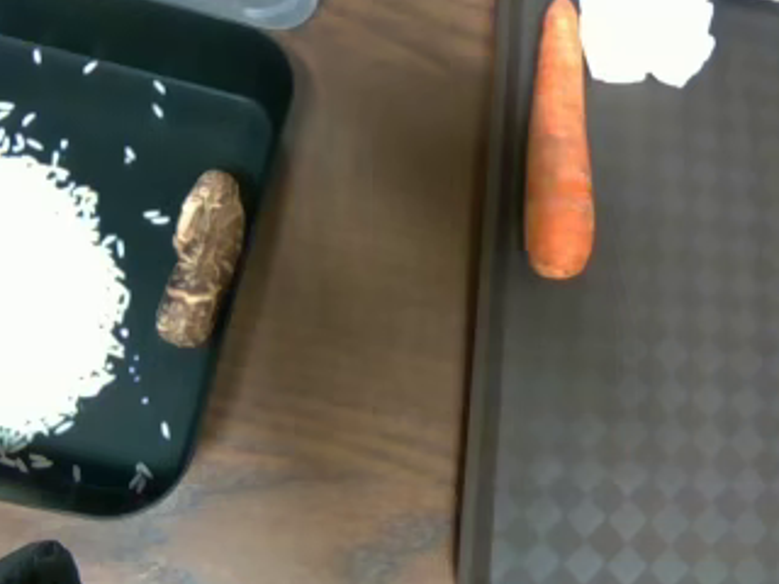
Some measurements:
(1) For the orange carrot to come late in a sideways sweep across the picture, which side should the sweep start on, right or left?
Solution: left
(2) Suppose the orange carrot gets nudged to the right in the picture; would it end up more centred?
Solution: no
